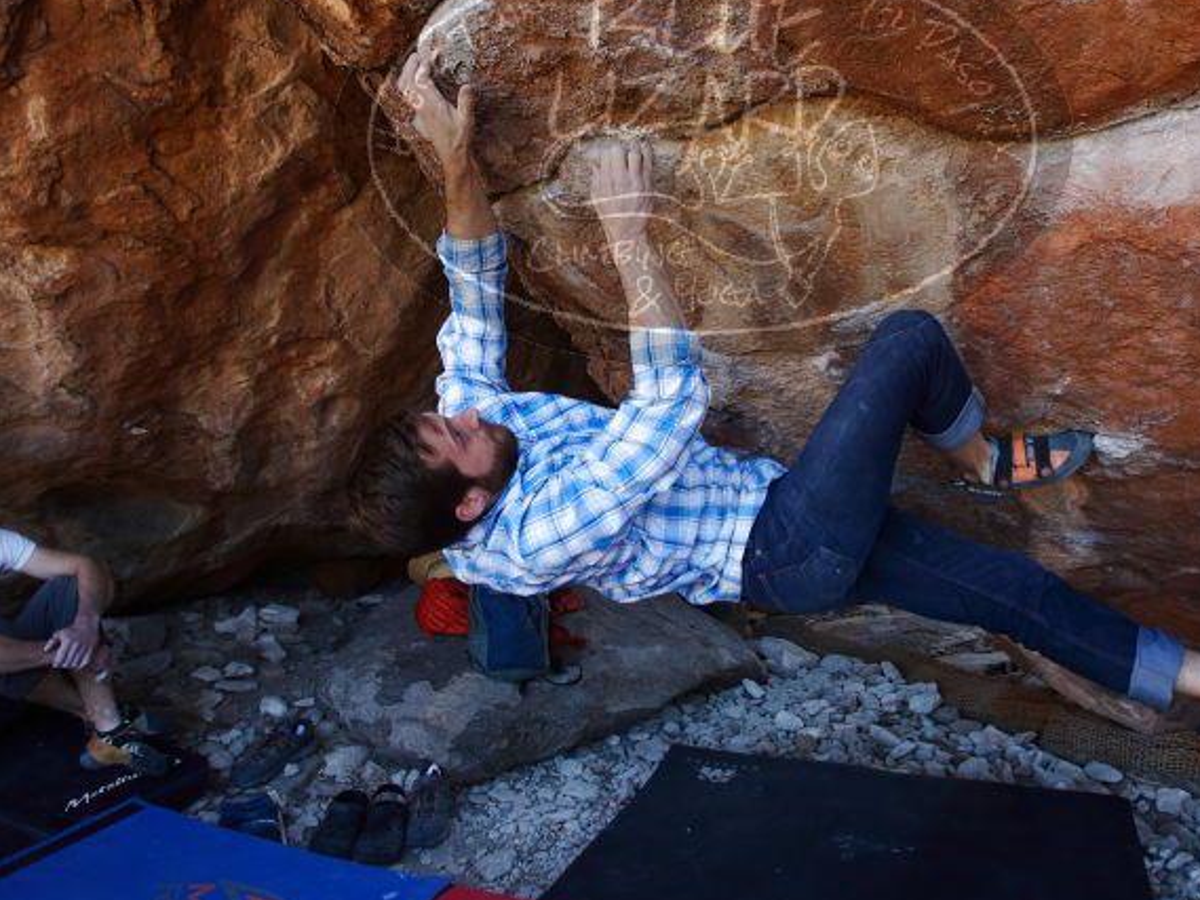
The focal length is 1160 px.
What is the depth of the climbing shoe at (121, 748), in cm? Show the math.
Opposite edges: (81, 751), (174, 762)
Actual size across the view: about 23.7 cm
Apparent size = sqrt((174 - 81)^2 + (762 - 751)^2) = 94 px
Depth = focal length * actual size / apparent size = 1160 * 23.7 / 94 = 292.5 cm
